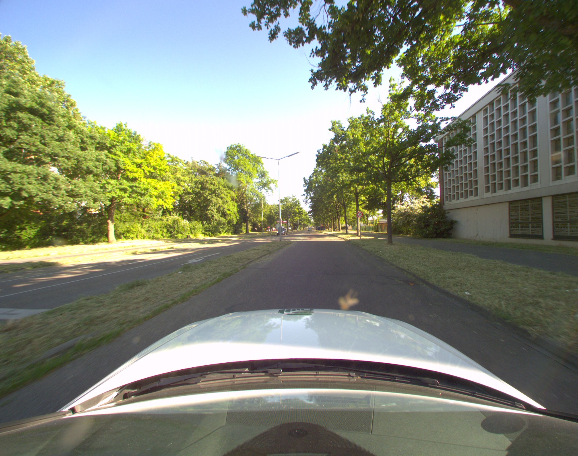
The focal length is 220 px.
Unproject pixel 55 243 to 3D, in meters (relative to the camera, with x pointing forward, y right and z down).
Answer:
(22.39, -24.57, 1.66)

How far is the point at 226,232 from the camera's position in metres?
48.9

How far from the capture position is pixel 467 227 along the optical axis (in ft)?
58.8

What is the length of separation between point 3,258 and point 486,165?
32.2 m

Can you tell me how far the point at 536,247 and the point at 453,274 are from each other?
27.8 feet

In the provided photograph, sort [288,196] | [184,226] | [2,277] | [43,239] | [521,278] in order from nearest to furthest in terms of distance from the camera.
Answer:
[521,278] → [2,277] → [43,239] → [184,226] → [288,196]

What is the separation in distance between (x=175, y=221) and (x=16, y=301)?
3222cm

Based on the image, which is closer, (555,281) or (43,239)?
(555,281)

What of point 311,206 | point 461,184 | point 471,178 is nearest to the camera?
point 471,178

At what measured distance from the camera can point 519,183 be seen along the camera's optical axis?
13046mm

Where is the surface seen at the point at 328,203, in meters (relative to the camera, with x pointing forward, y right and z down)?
(55.08, 8.94, -5.80)

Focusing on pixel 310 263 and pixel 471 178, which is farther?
pixel 471 178

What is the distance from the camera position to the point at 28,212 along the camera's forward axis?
56.5 ft

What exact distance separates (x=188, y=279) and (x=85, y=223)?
98.5ft

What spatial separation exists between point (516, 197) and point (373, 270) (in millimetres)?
12702

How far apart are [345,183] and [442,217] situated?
10097mm

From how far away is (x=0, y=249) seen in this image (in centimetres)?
1643

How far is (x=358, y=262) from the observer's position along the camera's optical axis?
928cm

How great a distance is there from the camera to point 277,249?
1482cm

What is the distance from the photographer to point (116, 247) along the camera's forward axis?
20.0 m

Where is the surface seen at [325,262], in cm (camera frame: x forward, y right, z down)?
(927, 139, 153)

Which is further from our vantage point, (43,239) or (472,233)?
(43,239)

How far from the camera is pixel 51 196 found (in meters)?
14.2
